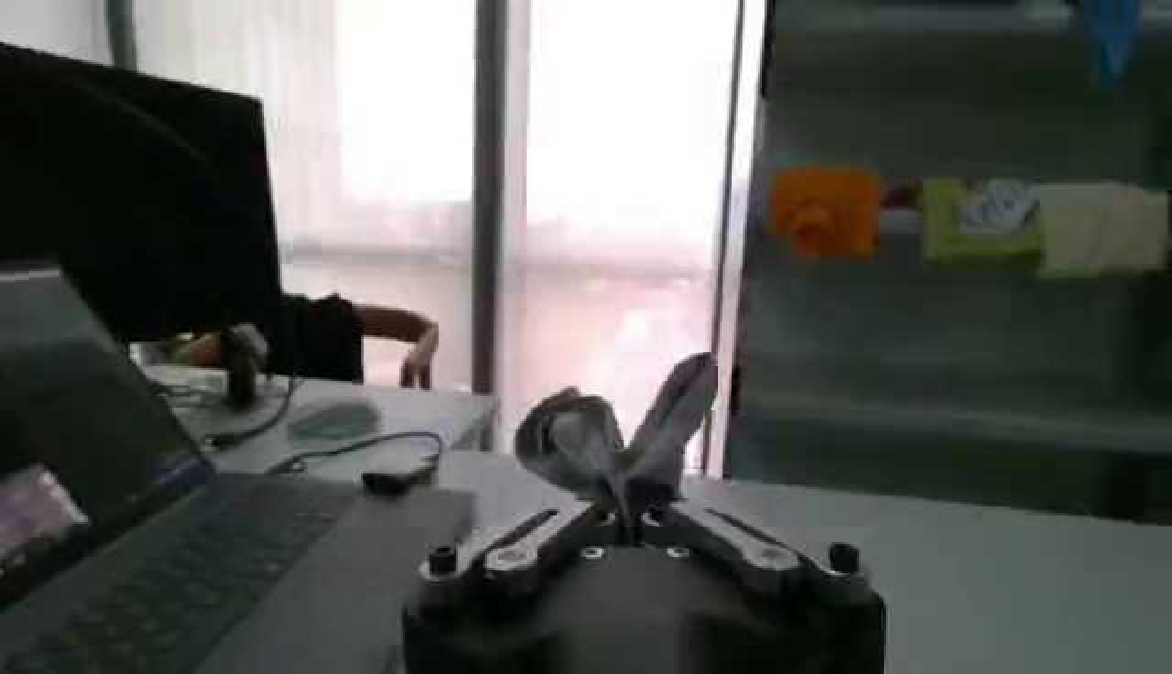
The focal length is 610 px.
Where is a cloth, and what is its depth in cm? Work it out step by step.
Pixel: (1105, 218)
Endpoints: (1101, 184), (1101, 273)
Size in pixels = 273 - 184 = 89 px
True size ~ 15.1 cm
Depth = focal length * true size / size in pixels = 610 * 15.1 / 89 = 103.5 cm
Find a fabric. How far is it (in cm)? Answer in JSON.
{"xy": [949, 244], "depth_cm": 104.1}
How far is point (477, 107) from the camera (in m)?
1.74
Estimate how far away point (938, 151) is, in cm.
138.3
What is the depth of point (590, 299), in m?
1.77
